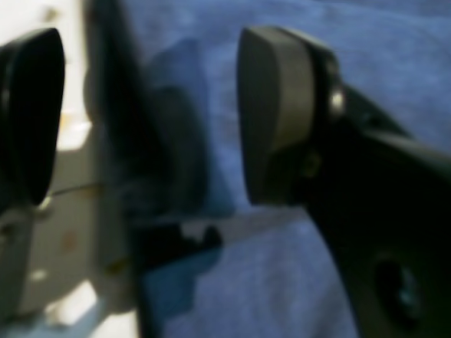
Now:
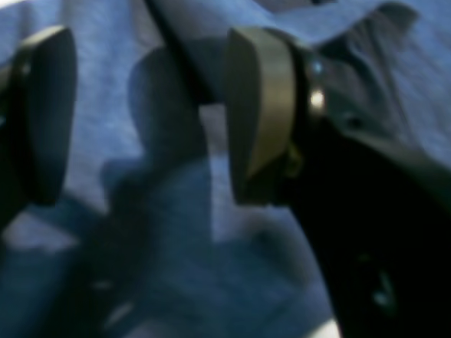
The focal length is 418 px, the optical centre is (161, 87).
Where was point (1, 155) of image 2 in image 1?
on the gripper
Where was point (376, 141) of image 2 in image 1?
on the gripper
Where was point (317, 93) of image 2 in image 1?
on the gripper
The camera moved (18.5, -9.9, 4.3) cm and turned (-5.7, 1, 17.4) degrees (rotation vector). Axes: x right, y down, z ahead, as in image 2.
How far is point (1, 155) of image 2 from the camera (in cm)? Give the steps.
In image 1: it moves with the camera, so can't triangulate
Estimated depth ≈ 8.6 cm
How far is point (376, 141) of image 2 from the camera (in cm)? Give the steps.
In image 1: it moves with the camera, so can't triangulate
Estimated depth ≈ 7.2 cm
